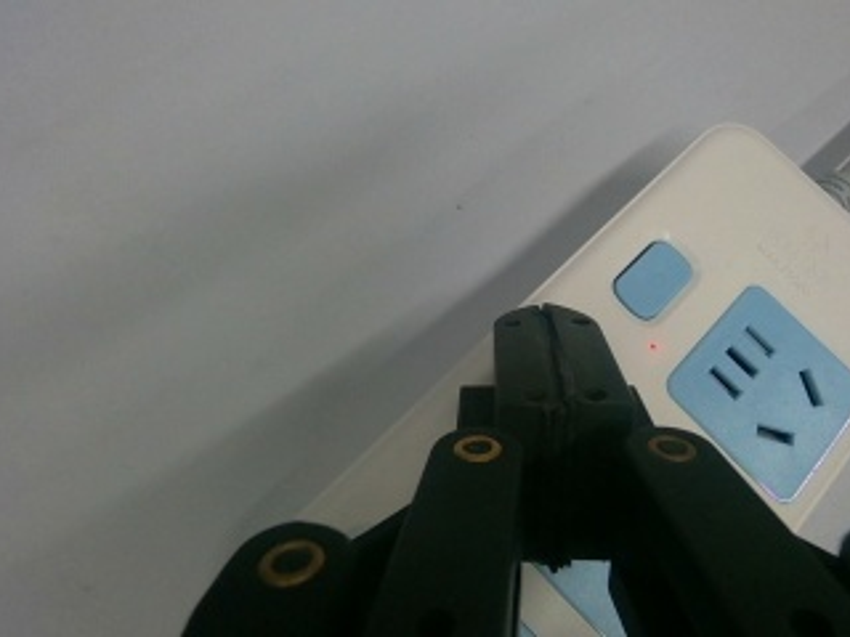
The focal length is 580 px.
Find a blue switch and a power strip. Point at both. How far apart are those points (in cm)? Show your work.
Blue switch: at (652, 282), depth ≈ 12.6 cm
Power strip: at (761, 311), depth ≈ 12.8 cm
Offset across the image ≈ 2.6 cm
Depth offset = 12.8 − 12.6 = 0.2 cm
Total distance = √(offset across the image² + depth offset²) = √(2.6² + 0.2²) = 2.6 cm
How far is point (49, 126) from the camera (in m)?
0.14
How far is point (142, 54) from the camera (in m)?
0.15
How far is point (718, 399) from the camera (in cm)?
12.1
